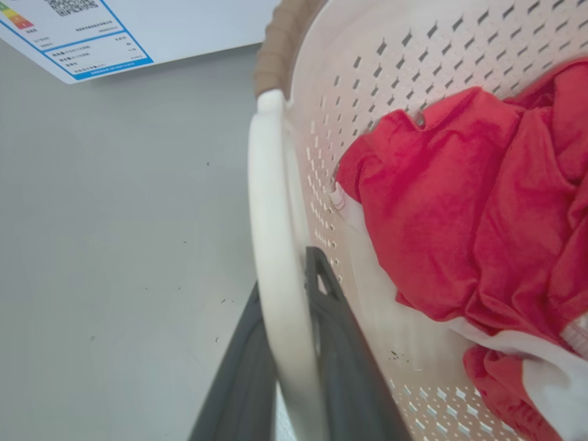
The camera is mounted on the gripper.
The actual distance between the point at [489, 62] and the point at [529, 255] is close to 11 cm.
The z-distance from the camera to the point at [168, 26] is 20 cm.
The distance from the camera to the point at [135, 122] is 24 cm.
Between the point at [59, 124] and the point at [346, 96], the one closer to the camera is the point at [346, 96].
